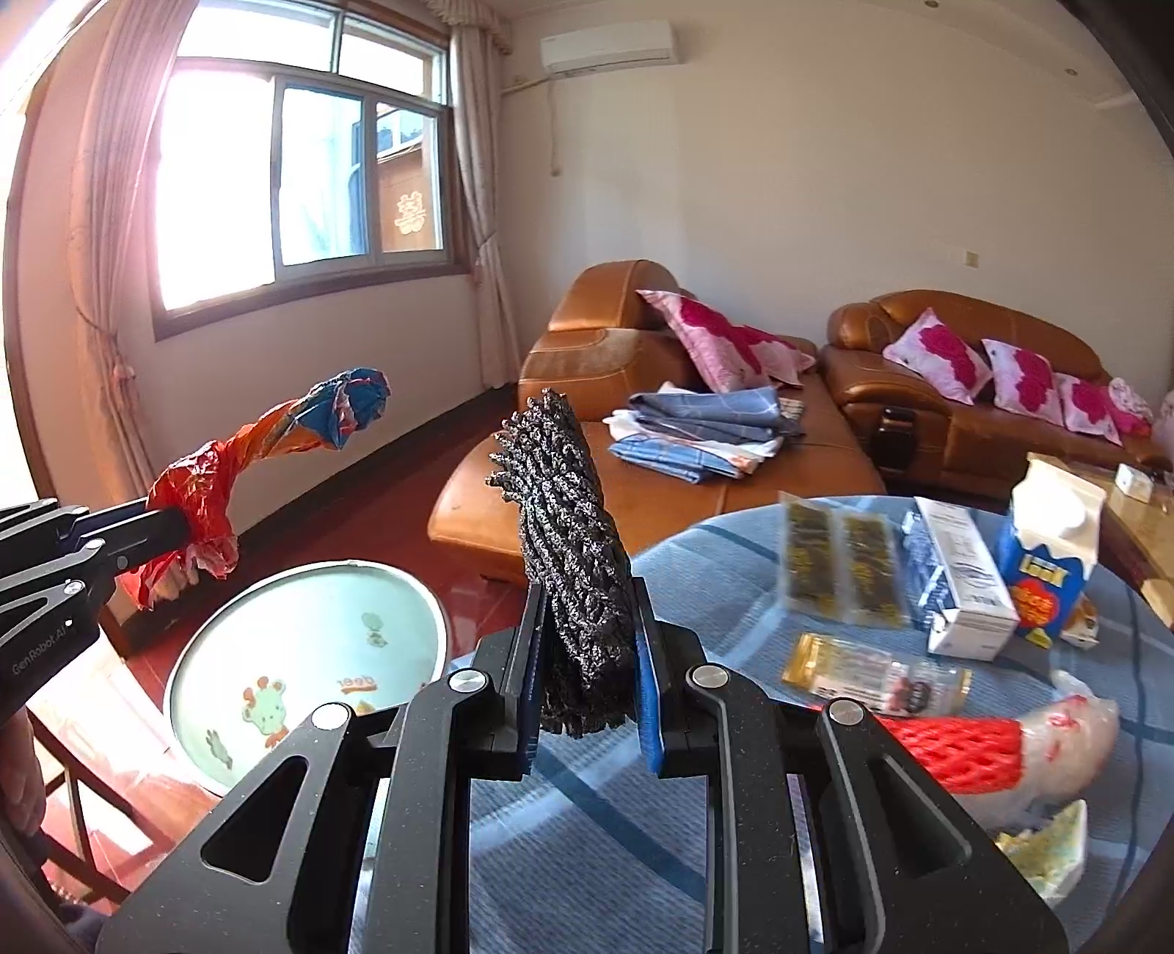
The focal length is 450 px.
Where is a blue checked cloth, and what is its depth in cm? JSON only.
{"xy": [682, 461], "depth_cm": 90.8}
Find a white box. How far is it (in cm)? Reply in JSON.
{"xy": [960, 601], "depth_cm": 18.5}
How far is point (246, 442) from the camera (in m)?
0.167
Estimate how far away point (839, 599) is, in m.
0.254
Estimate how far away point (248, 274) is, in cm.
118.7
